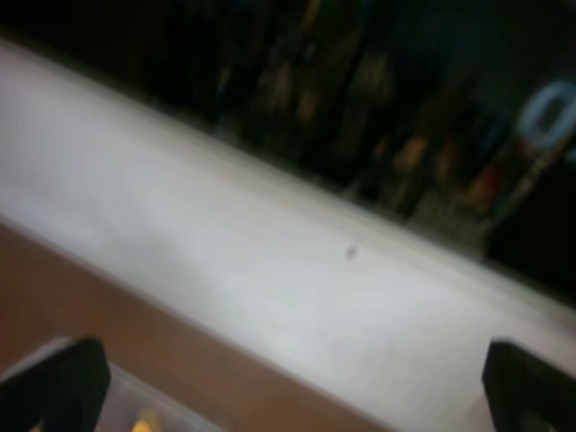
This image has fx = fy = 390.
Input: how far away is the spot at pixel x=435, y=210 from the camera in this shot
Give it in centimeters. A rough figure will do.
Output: It's 63 cm away.
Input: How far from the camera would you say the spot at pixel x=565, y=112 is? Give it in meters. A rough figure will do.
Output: It's about 0.52 m away.
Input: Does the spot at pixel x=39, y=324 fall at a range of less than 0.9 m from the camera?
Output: Yep.
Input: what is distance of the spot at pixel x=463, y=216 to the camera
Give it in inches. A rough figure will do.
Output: It's about 24 in away.
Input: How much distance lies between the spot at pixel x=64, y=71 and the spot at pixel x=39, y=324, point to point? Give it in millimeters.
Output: roughly 473 mm
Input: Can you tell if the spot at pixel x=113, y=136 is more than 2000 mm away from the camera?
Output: Nope.
